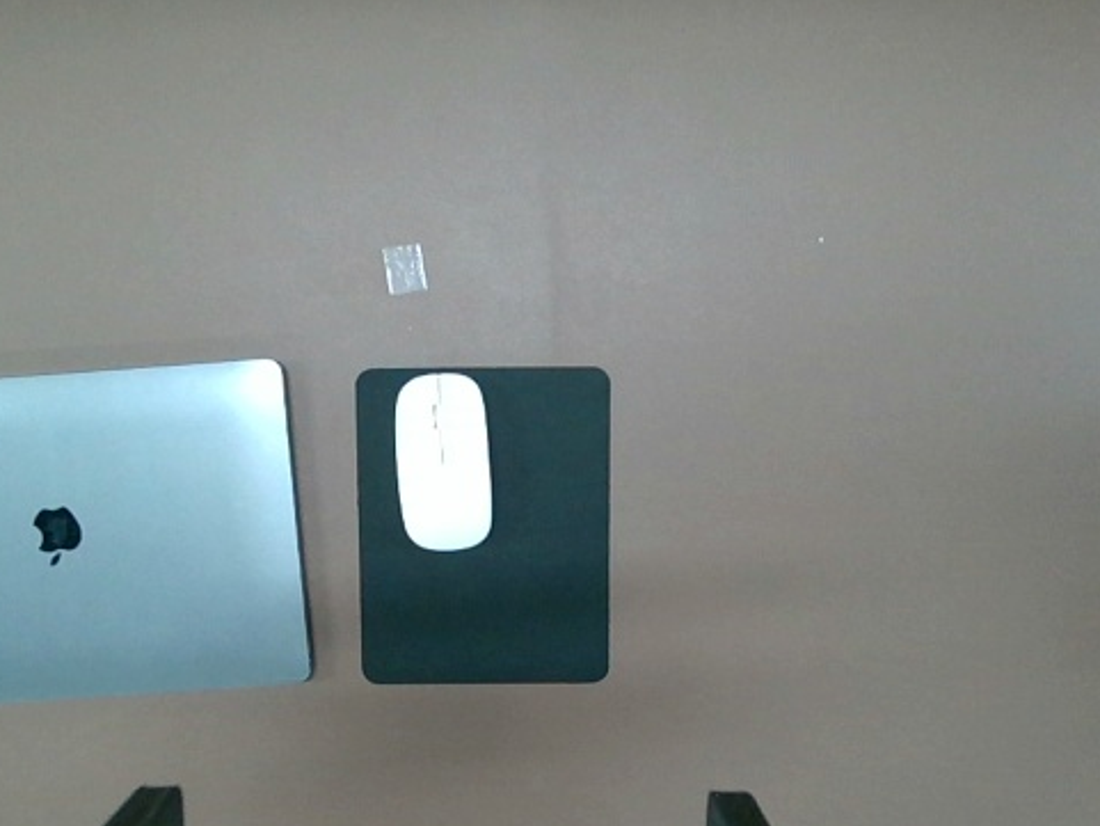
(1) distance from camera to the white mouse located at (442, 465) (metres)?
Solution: 0.560 metres
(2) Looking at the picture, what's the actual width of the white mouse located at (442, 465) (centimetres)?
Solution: 5.8 centimetres
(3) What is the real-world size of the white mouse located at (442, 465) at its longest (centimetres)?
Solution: 11.2 centimetres
